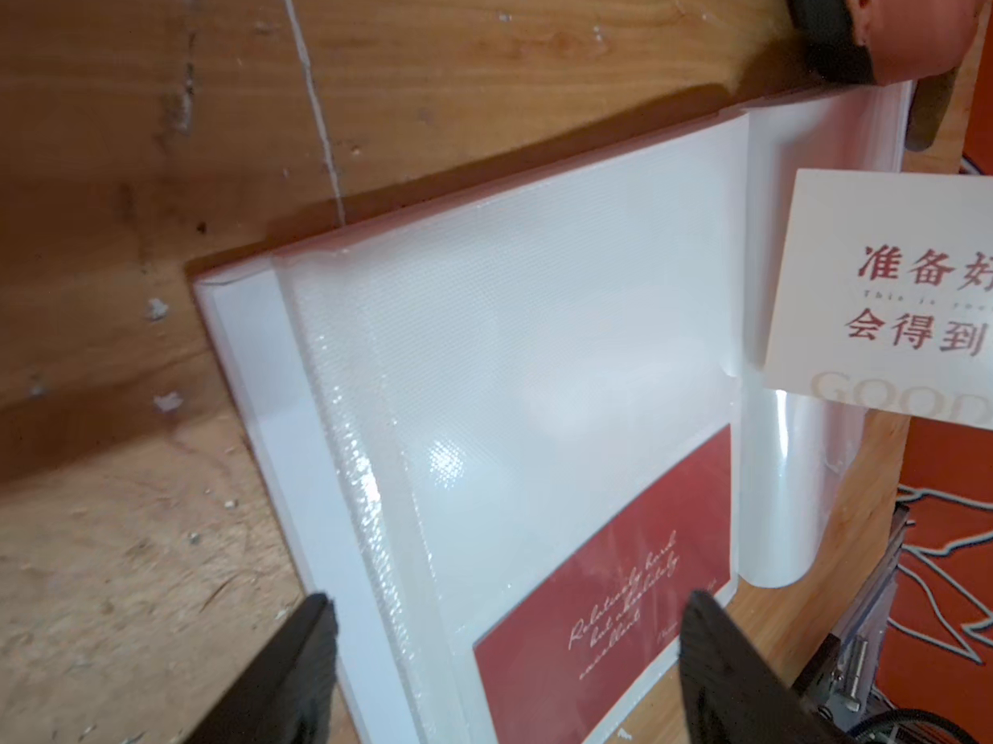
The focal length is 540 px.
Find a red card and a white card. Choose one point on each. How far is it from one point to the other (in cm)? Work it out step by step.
Red card: at (576, 643), depth ≈ 20.7 cm
White card: at (957, 288), depth ≈ 20.5 cm
Offset in the image plane ≈ 19.2 cm
Depth offset = 20.7 - 20.5 = 0.2 cm
Total distance = √(offset in the image plane² + depth offset²) = √(19.2² + 0.2²) = 19.2 cm
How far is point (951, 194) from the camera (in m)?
0.195
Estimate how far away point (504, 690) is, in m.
0.187
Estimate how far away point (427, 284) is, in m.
0.132
